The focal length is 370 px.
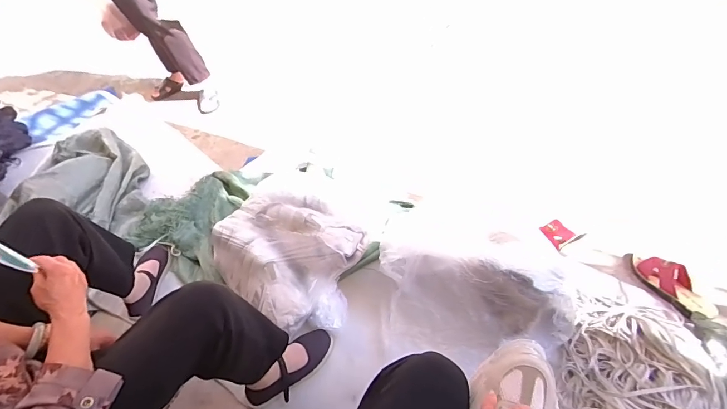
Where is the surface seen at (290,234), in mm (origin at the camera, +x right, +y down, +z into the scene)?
(-196, 81, 1005)

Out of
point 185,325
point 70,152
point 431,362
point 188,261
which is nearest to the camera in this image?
point 431,362

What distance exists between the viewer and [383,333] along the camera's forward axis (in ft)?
3.172

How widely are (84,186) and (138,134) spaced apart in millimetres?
463

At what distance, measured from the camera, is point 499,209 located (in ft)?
4.206

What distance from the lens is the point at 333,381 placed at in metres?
0.929

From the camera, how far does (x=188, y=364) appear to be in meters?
0.608

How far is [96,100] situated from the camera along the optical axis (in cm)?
180.9

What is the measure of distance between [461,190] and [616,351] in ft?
2.261

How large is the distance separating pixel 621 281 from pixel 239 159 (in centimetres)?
140.6

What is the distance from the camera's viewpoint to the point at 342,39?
1.715 meters

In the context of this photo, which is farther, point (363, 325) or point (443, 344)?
point (363, 325)

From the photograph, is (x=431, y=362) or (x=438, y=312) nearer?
(x=431, y=362)

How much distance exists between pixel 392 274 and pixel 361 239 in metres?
0.125

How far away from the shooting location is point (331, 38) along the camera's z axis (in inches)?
66.72

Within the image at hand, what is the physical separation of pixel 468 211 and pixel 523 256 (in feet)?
1.100

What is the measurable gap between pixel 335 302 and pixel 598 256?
0.874 m

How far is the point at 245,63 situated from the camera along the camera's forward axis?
1.749m

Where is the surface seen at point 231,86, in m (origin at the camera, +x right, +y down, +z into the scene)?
(-0.627, -0.560, 1.782)

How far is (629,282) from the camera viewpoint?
1.137 meters

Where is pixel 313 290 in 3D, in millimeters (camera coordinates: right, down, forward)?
(-130, 221, 970)

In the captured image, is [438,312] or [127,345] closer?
[127,345]

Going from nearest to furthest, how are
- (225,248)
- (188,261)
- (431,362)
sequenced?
(431,362), (225,248), (188,261)
